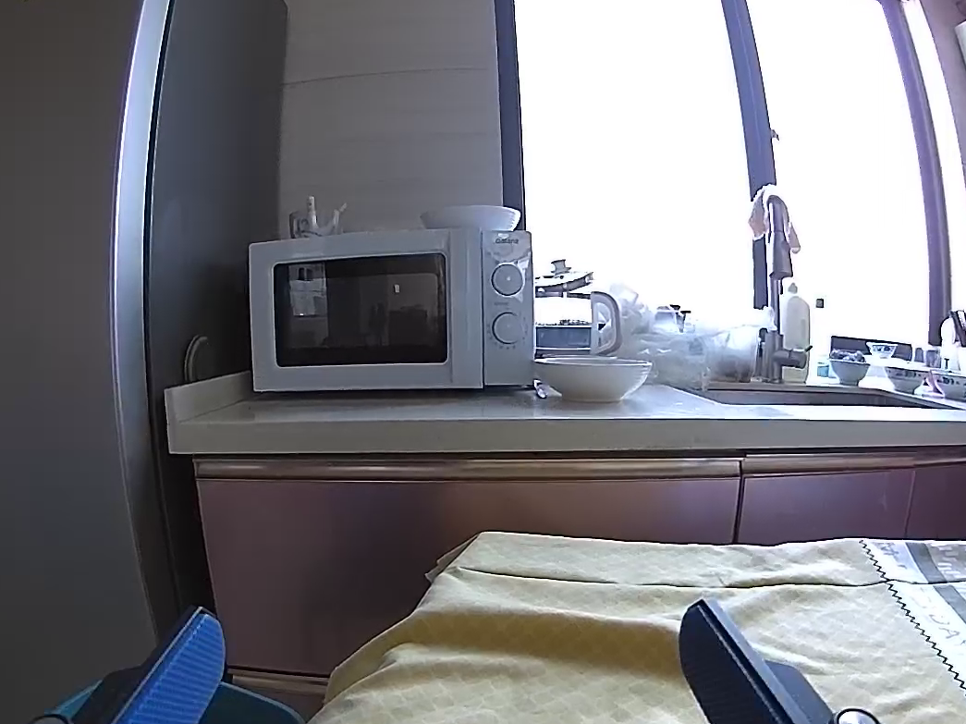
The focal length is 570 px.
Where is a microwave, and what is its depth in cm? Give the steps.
Location: (399, 307)
Opposite edges: (249, 313), (533, 307)
Size in pixels = sqrt((533 - 249)^2 + (313 - 307)^2) = 284 px
True size: about 45.2 cm
Depth = focal length * true size / size in pixels = 570 * 45.2 / 284 = 90.7 cm
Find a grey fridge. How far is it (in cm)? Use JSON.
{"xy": [55, 153], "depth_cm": 53.1}
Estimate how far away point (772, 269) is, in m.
0.907
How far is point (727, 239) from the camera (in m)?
1.259
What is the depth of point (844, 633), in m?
0.308
